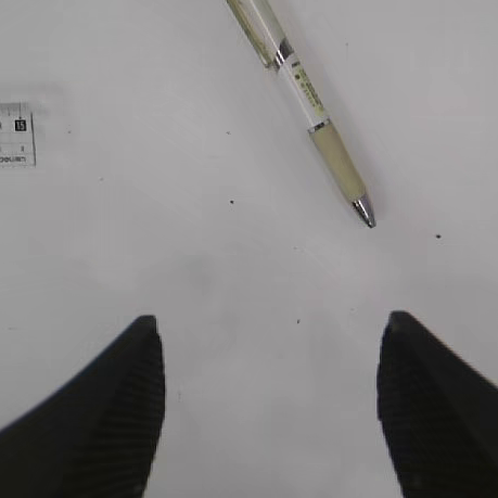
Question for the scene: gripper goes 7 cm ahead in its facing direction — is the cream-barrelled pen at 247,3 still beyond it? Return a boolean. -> true
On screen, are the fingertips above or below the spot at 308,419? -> above
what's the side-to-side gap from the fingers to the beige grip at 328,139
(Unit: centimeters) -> right by 3.0 cm
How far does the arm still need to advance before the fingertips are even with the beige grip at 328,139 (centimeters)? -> 13.5 cm
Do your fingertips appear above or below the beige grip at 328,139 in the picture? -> below
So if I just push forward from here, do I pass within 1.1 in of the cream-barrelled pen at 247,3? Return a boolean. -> false
